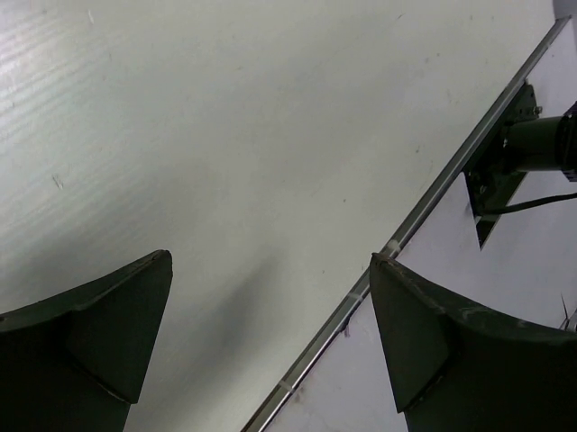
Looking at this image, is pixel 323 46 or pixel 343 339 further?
pixel 343 339

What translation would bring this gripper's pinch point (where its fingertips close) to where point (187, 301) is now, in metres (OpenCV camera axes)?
(-0.053, 0.034, 0.068)

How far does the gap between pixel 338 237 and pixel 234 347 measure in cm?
11.8

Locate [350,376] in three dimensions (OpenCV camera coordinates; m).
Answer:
(0.060, 0.138, 0.309)

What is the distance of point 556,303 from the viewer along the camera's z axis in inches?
25.44

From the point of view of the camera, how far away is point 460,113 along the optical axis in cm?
38.4

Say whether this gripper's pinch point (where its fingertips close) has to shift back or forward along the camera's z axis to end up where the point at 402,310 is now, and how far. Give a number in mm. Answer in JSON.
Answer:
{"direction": "back", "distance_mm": 43}

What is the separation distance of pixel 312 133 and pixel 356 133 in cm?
4.8

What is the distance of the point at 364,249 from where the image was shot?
31.1cm

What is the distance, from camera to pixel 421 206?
1.163 ft

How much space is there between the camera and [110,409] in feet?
0.327

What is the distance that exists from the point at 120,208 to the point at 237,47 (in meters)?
0.122

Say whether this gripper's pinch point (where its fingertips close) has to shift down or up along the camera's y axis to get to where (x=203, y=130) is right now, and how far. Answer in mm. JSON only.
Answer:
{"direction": "up", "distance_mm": 70}

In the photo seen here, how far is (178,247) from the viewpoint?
211mm

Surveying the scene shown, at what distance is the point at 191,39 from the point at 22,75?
0.088 meters

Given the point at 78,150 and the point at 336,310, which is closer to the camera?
the point at 78,150

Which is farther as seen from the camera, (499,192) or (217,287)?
(499,192)

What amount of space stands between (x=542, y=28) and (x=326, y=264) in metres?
0.493

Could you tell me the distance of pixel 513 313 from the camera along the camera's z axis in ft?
1.734

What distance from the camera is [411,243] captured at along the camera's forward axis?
0.346 meters

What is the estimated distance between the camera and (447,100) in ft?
1.203

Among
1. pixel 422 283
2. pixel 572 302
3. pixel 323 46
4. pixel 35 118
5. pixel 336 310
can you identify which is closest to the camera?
pixel 422 283

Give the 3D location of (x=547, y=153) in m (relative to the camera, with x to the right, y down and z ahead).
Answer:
(0.293, -0.073, 0.385)

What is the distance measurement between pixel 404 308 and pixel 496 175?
403 mm

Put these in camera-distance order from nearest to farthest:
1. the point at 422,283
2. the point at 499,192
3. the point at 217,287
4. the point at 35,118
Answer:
1. the point at 422,283
2. the point at 35,118
3. the point at 217,287
4. the point at 499,192

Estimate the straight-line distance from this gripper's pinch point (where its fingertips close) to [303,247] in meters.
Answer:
0.121

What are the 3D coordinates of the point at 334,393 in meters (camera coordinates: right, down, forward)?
(0.044, 0.148, 0.299)
